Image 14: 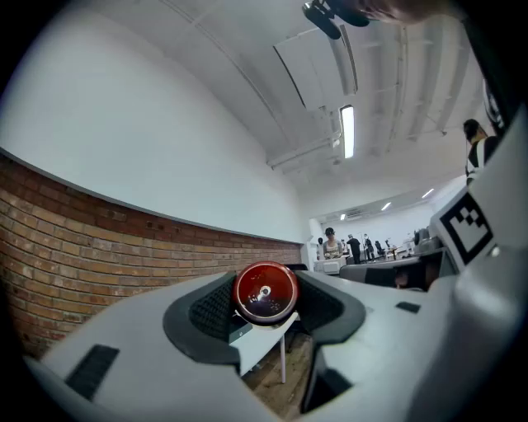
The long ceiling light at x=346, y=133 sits 1.73 m from the camera.
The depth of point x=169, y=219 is 0.69 m.
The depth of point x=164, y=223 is 0.72 m.
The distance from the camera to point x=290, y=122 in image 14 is 1.97 m.
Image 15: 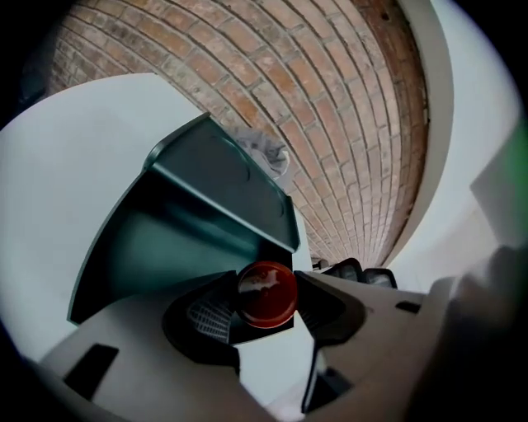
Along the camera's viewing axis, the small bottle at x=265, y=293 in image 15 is 0.08 m out.
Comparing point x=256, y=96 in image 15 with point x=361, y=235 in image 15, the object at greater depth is point x=361, y=235 in image 15.
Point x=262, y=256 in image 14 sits 1.62 m from the camera.
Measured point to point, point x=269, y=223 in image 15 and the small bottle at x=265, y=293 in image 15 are 0.12 m apart.
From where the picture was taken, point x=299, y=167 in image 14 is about 2.92 m away.
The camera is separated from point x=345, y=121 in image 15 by 0.29 m.
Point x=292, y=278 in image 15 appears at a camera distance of 0.08 m.
